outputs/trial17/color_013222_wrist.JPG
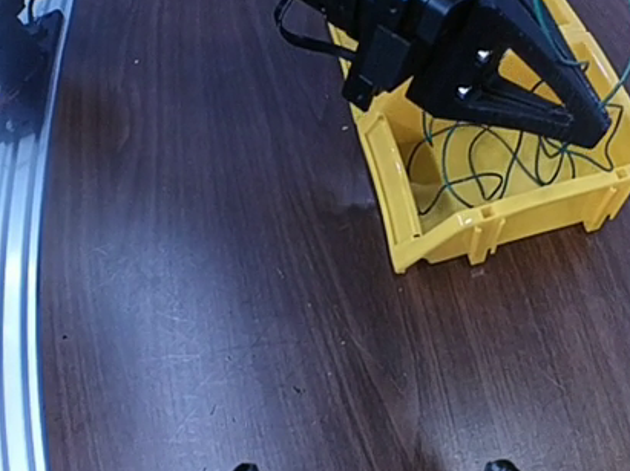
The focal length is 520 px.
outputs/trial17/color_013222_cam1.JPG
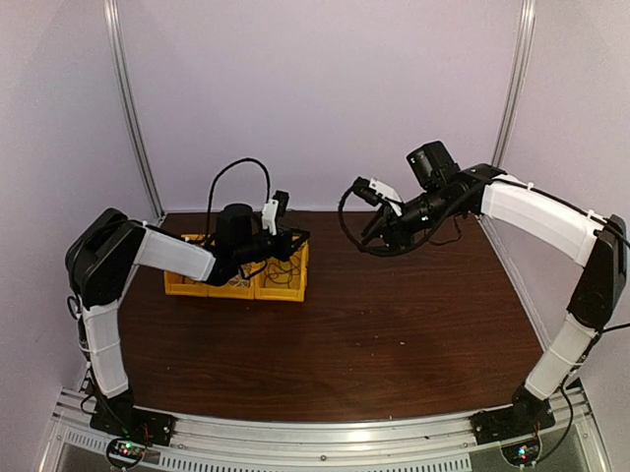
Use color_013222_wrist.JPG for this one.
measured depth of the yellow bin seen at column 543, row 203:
10.8 inches
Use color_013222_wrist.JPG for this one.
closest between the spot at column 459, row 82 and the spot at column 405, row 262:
The spot at column 459, row 82
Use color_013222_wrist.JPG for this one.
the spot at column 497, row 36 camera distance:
7.3 inches
